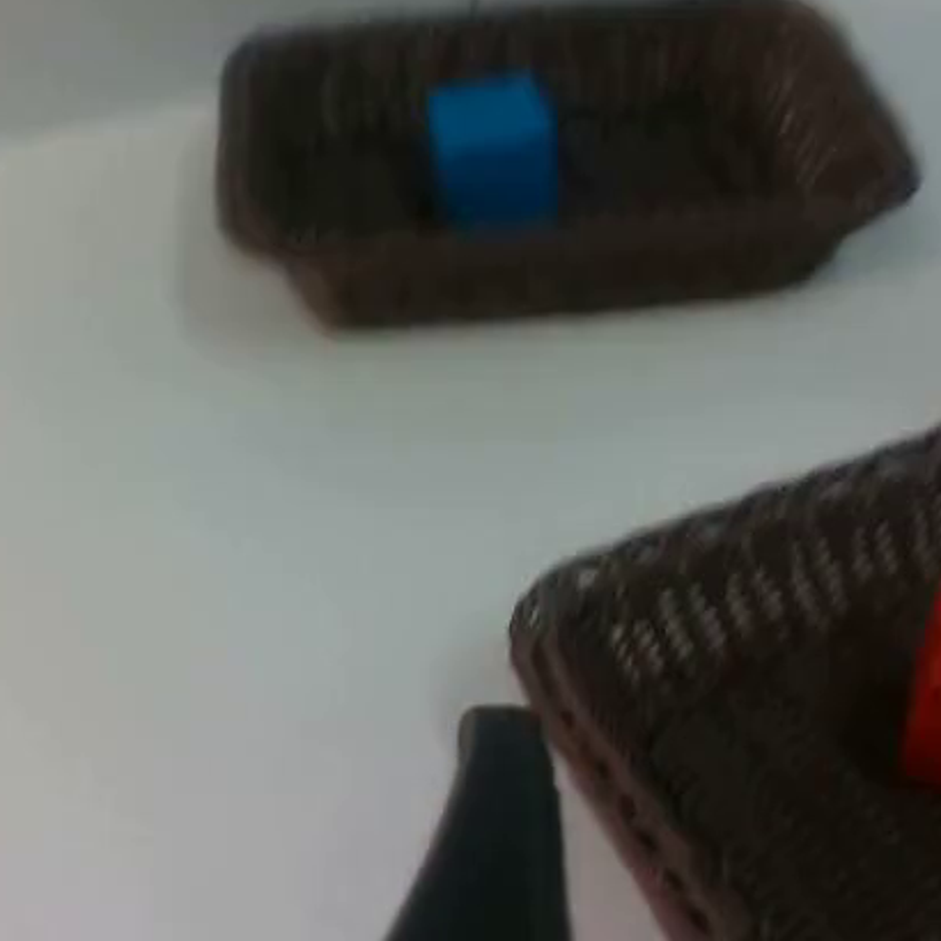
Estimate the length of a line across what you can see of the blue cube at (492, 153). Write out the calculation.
Real size ≈ 5.3 cm
Edges: (435, 161), (553, 146)
Size in pixels = √((553 − 435)² + (161 − 146)²) = 119 px
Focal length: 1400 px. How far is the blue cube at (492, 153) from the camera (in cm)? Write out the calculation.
Distance from the camera = focal length × real size ÷ size in pixels = 1400 × 5.3 ÷ 119 = 62.4 cm
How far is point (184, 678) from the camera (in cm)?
50.3
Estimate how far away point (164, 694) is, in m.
0.498
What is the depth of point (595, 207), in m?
0.665
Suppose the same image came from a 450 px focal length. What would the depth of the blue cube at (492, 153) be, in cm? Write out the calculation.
Distance from the camera = focal length × real size ÷ size in pixels = 450 × 5.3 ÷ 119 = 20.0 cm
